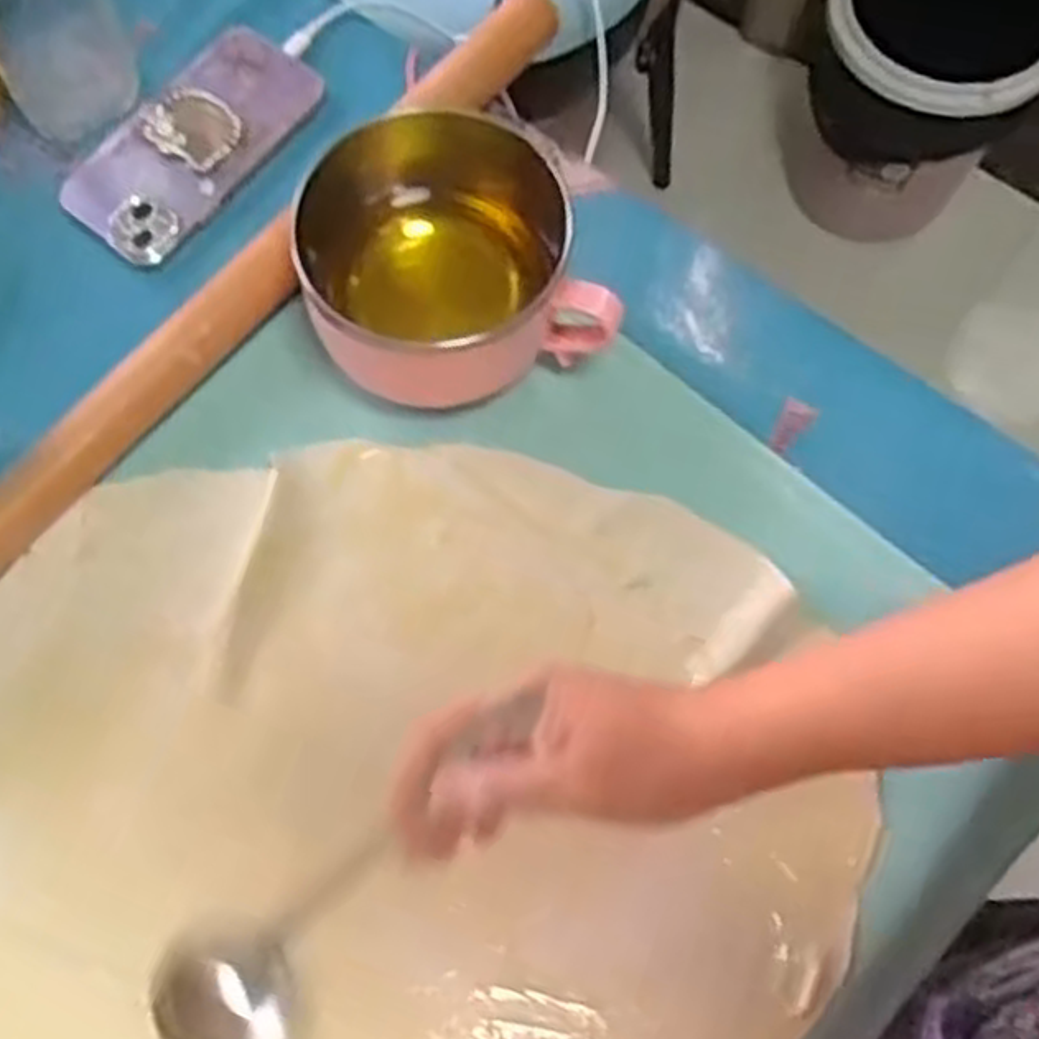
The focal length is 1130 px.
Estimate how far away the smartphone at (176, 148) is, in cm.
67.0
